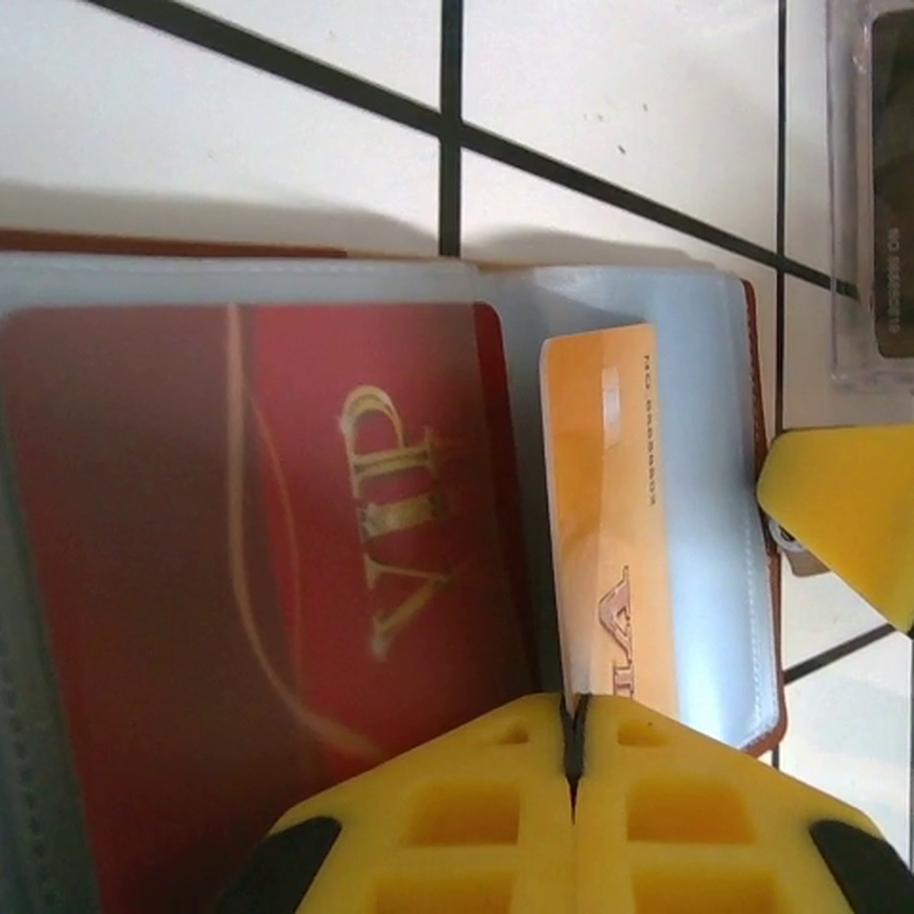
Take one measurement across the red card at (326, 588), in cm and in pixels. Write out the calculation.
True span: about 5.1 cm
Edges: (47, 617), (522, 569)
Span in pixels = sqrt((522 - 47)^2 + (617 - 569)^2) = 477 px
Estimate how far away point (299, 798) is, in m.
0.073
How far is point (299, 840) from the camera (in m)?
0.060
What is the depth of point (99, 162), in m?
0.074
